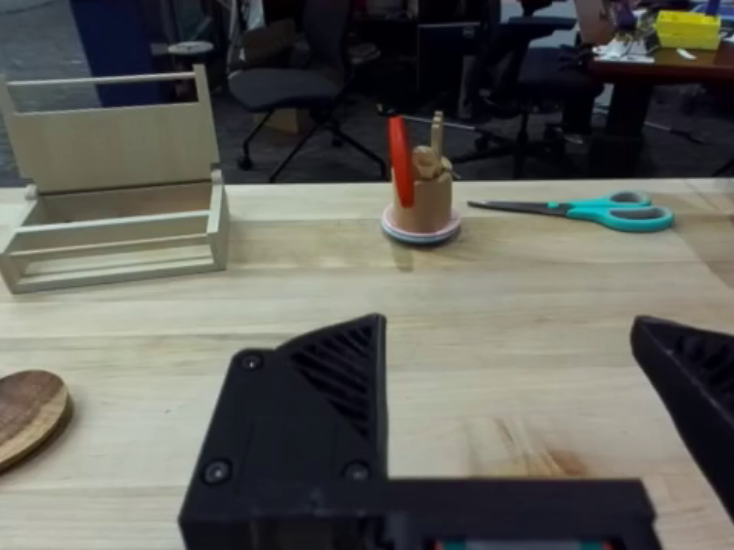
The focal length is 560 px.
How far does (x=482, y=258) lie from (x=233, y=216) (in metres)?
0.273

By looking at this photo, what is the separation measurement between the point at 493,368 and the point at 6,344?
379 millimetres

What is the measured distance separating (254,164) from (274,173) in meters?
0.241

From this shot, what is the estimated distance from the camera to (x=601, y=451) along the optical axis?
34.5cm

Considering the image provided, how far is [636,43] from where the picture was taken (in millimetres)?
1512

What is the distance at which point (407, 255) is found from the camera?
537 mm

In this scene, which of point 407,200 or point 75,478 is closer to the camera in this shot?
point 75,478

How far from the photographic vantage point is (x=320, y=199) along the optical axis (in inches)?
25.15

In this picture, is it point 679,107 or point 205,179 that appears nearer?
point 205,179

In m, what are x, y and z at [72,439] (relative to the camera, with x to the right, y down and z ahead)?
(-0.191, 0.107, 0.370)

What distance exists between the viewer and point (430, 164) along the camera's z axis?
0.515m

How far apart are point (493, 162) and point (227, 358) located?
2493mm

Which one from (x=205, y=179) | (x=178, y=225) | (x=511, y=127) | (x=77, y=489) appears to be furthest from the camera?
(x=511, y=127)

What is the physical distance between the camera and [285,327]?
45.5 centimetres

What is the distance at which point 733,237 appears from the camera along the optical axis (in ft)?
1.789

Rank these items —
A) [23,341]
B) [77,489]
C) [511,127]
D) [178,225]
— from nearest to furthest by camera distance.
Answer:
[77,489] → [23,341] → [178,225] → [511,127]

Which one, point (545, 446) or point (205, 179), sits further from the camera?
point (205, 179)

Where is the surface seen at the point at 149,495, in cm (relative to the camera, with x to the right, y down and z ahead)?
(-12.8, 13.1, 33.3)

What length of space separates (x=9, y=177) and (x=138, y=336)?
2907 millimetres

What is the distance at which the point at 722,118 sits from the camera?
3.325 meters

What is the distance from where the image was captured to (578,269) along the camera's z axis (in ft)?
1.670

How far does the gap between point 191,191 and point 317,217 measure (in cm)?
13.2

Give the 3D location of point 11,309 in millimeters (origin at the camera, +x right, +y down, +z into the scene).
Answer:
(-302, 29, 487)
